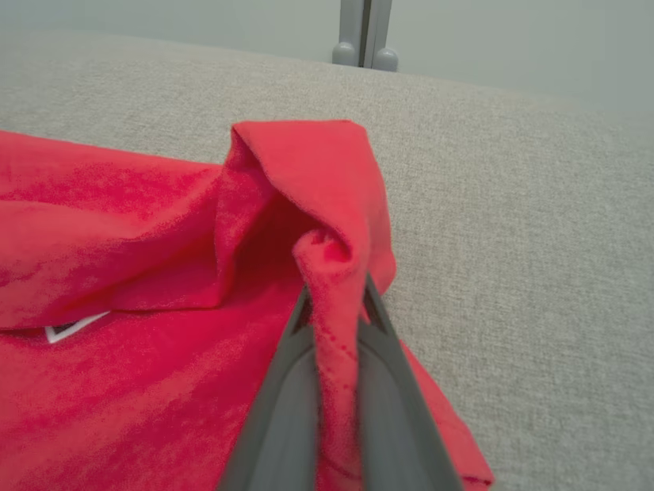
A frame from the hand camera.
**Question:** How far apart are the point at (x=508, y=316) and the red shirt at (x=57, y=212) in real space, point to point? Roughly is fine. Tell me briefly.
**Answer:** That's roughly 18 centimeters.

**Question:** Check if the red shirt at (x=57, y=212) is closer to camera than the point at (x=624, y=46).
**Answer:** Yes

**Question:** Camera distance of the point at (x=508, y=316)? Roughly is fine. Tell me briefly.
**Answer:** Estimated at 16 centimeters.

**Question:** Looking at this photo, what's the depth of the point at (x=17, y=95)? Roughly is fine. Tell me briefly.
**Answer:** I'd say 25 centimeters.

